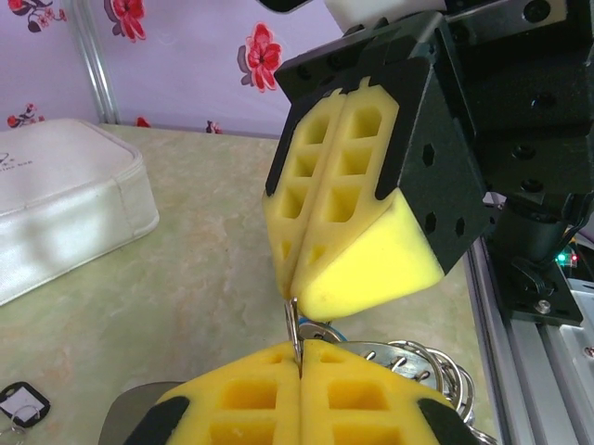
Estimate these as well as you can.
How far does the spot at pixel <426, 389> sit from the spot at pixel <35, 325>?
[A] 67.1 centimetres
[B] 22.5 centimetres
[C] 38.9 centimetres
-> [C]
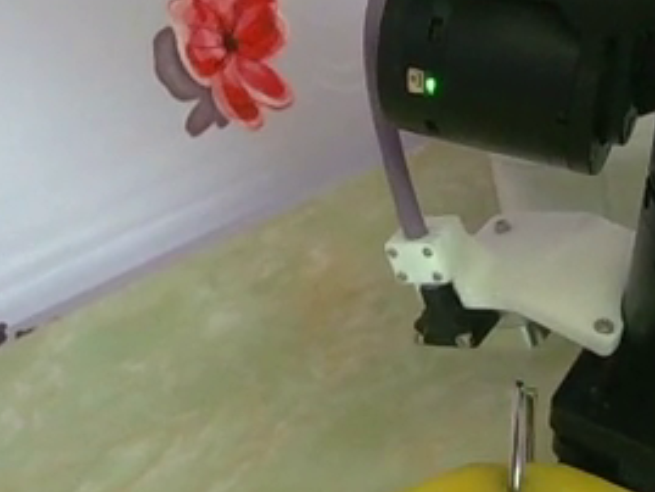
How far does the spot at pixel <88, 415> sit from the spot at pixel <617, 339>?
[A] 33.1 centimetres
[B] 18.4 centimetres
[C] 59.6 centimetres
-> [A]
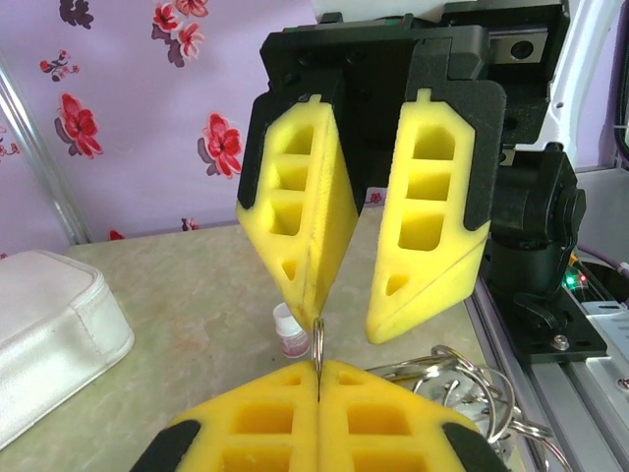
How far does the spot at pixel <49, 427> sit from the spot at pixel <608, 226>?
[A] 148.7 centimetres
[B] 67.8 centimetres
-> [B]
